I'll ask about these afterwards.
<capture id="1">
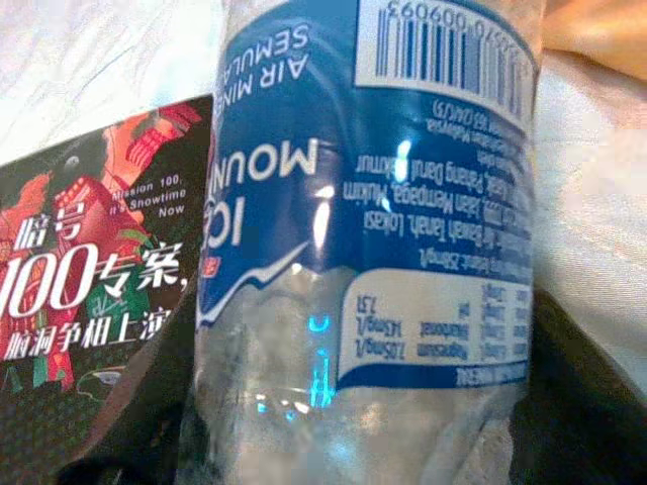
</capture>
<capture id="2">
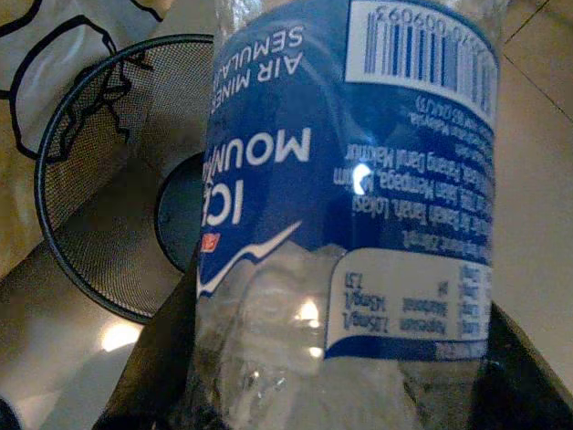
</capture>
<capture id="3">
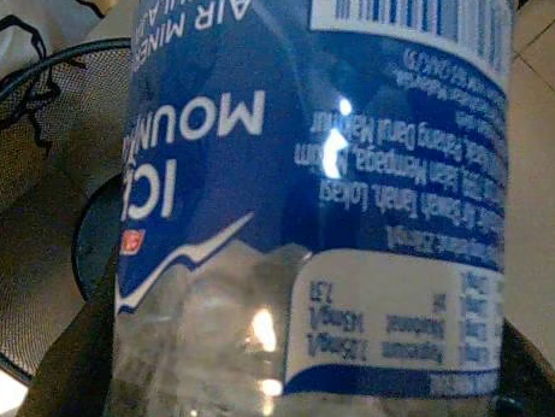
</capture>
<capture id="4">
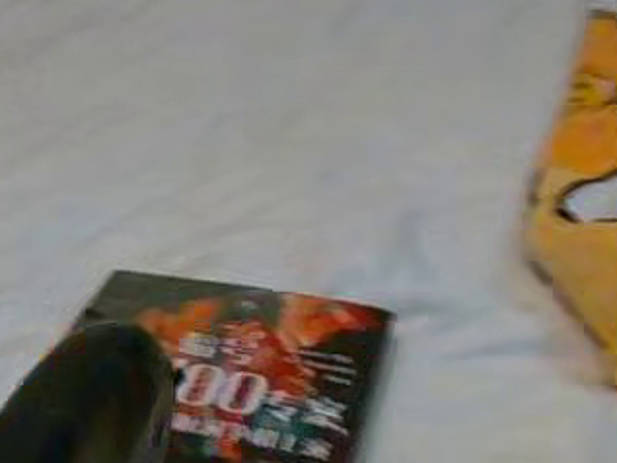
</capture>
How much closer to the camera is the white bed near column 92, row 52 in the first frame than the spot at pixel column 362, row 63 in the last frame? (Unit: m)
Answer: 0.48 m
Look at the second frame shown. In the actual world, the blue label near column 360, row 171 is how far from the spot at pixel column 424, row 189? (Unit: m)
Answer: ~0.01 m
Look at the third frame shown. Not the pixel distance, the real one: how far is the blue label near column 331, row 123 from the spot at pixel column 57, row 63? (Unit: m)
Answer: ~0.37 m
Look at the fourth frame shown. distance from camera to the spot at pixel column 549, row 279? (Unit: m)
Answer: ~0.42 m
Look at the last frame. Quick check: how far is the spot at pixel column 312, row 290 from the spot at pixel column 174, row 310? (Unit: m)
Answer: ~0.07 m
